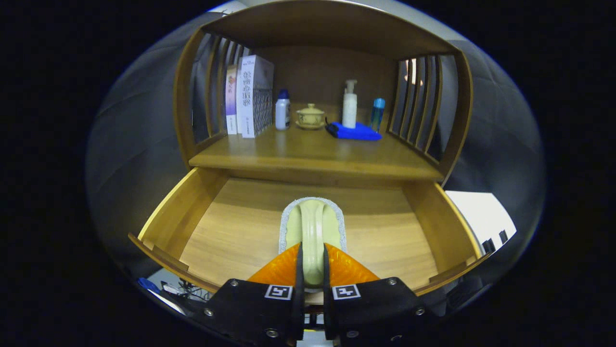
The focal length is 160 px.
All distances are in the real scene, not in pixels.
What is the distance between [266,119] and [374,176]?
1.128 ft

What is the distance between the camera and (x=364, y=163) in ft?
0.899

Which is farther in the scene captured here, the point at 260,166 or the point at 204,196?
the point at 204,196

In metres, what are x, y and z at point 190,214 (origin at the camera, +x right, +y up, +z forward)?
(-0.237, -0.078, 0.231)

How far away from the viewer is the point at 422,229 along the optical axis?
27.1 cm

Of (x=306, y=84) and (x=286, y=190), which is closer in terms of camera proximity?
(x=286, y=190)

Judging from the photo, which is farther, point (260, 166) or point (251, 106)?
point (251, 106)

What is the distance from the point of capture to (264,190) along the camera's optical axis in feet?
1.160

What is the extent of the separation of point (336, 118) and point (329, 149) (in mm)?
261

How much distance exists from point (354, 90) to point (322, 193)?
0.409m

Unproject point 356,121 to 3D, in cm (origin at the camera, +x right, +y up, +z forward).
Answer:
(15.8, 23.9, 51.2)

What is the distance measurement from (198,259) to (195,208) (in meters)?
0.117

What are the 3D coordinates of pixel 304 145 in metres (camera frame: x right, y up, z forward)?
(-0.017, 0.084, 0.330)

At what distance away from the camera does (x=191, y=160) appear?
0.241 metres

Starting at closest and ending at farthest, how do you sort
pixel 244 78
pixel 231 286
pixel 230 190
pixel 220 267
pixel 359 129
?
1. pixel 231 286
2. pixel 220 267
3. pixel 244 78
4. pixel 230 190
5. pixel 359 129

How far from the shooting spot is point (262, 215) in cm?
29.3

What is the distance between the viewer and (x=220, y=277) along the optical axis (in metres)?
0.169

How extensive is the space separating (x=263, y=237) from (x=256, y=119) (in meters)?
0.300

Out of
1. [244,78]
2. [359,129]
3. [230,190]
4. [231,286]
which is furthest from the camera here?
[359,129]

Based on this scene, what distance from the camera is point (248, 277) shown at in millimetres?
182

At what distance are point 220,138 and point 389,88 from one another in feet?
1.890

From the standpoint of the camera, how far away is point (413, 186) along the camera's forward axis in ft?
1.096

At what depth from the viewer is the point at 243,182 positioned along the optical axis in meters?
0.373
